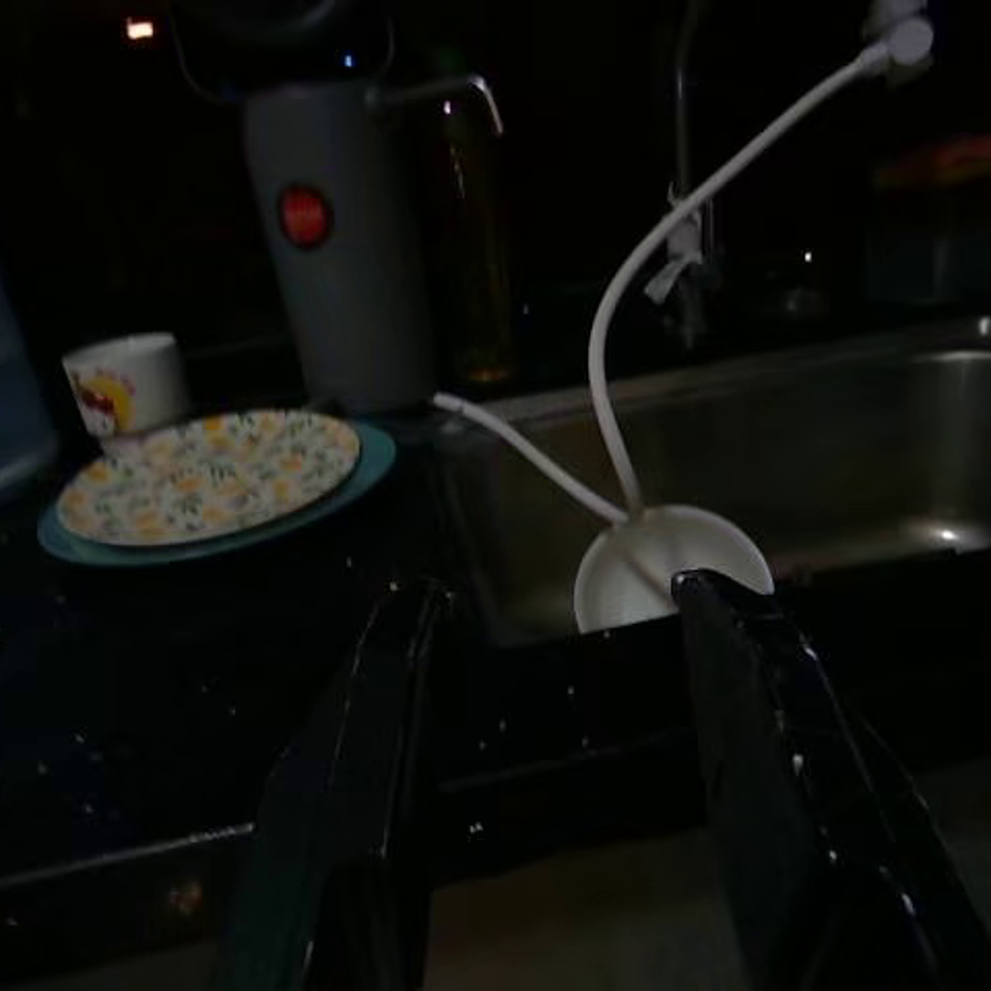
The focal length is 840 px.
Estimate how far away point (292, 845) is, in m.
0.066
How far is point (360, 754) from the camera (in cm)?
7.4
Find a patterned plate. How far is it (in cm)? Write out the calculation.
Pixel: (213, 475)
Edge pixels: (58, 515), (357, 440)
Span in the image = sqrt((357 - 58)^2 + (515 - 440)^2) = 308 px
True span: about 18.1 cm
Depth = focal length * true span / span in the image = 840 * 18.1 / 308 = 49.4 cm
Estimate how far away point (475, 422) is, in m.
0.678
